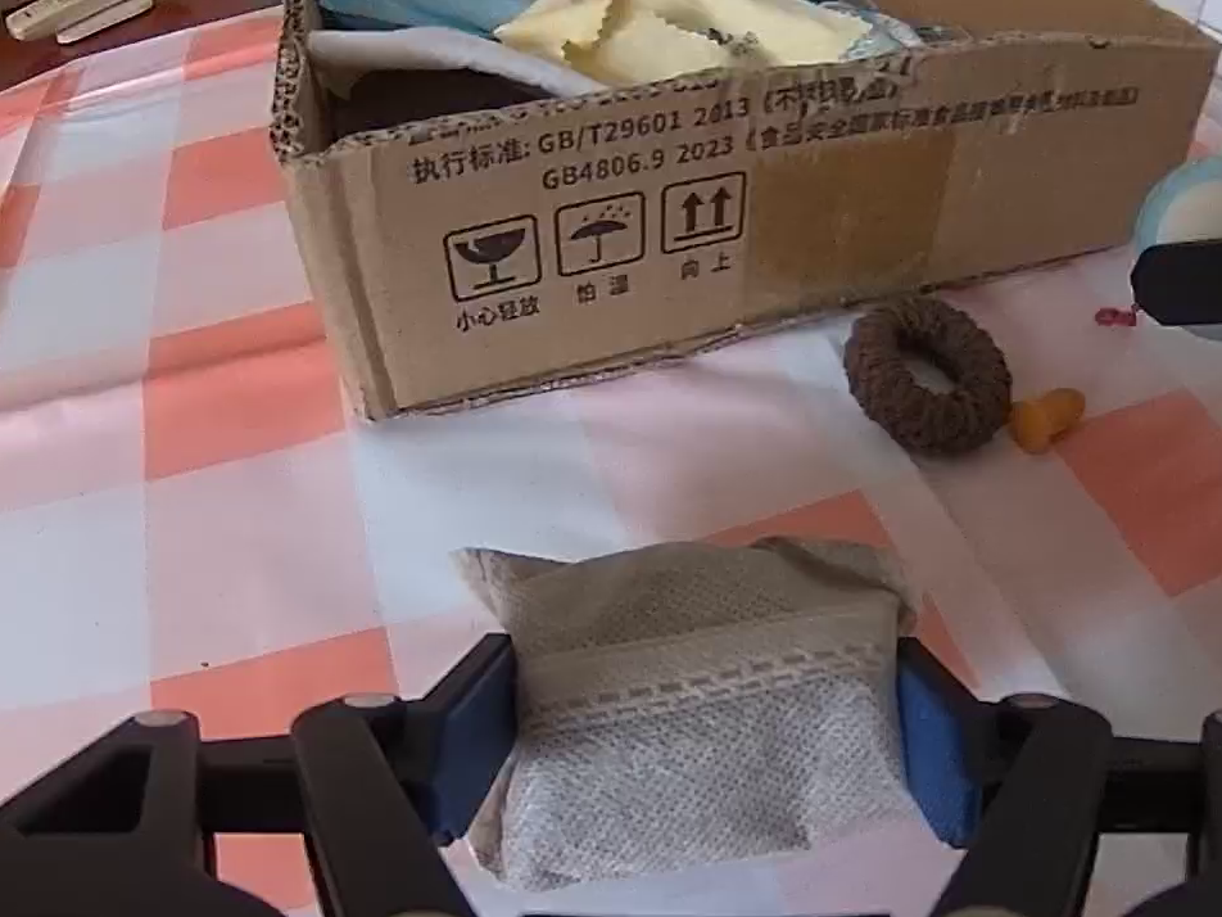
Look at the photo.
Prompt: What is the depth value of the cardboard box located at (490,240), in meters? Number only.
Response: 0.192

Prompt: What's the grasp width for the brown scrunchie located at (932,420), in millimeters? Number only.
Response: 42

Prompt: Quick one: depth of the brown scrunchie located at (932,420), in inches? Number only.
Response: 8.5

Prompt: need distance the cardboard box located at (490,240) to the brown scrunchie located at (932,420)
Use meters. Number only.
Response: 0.105

